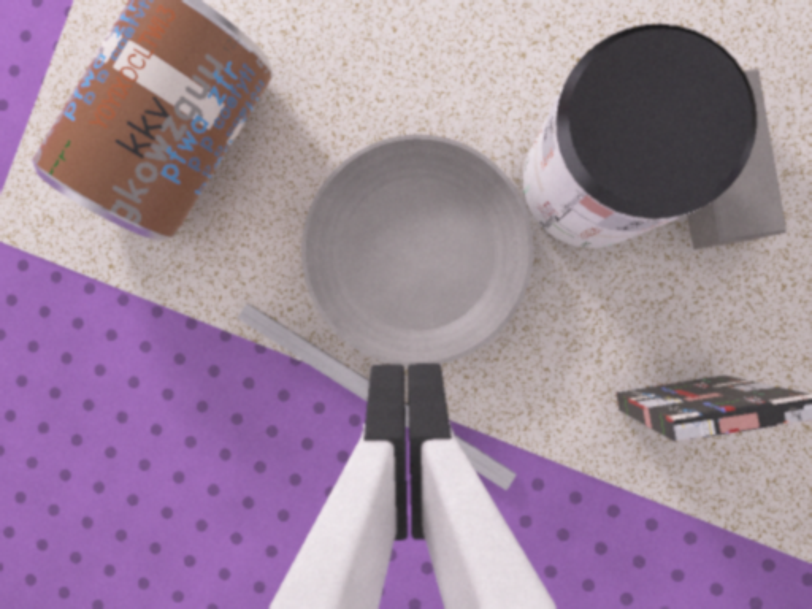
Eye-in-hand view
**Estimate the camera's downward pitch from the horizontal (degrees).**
about 86°

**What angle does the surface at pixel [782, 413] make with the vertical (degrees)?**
about 90°

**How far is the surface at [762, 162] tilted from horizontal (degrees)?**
about 0°

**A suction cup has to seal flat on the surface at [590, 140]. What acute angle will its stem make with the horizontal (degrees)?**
about 90°

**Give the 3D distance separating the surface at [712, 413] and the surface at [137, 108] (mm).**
about 283 millimeters

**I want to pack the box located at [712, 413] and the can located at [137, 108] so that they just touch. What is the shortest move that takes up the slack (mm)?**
about 242 millimeters

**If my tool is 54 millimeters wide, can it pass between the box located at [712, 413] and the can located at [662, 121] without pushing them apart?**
yes

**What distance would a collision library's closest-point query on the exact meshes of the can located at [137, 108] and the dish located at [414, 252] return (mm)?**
about 52 millimeters

